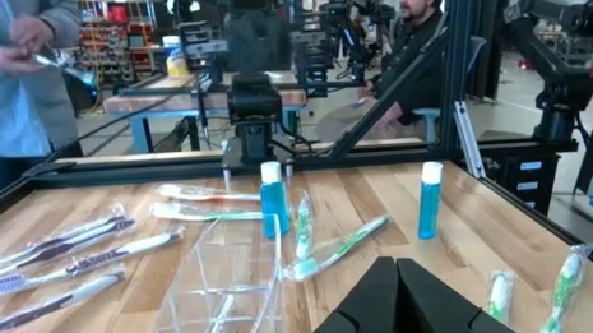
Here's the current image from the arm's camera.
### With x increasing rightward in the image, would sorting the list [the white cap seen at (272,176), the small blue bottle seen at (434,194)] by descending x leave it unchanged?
no

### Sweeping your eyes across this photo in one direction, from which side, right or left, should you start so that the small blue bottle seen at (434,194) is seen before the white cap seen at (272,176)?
right

